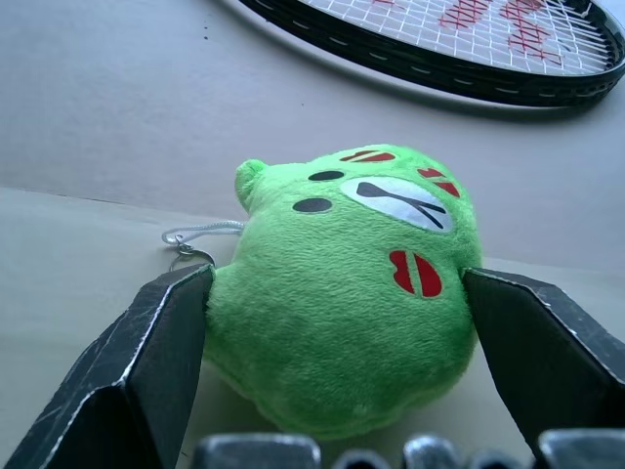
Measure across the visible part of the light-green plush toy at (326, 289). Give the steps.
True size: about 7.8 cm
Opposite edges: (206, 332), (478, 236)
Apparent size = sqrt((478 - 206)^2 + (332 - 236)^2) = 288 px
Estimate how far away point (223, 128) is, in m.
0.188
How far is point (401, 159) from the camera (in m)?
0.125
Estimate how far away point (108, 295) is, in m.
0.126
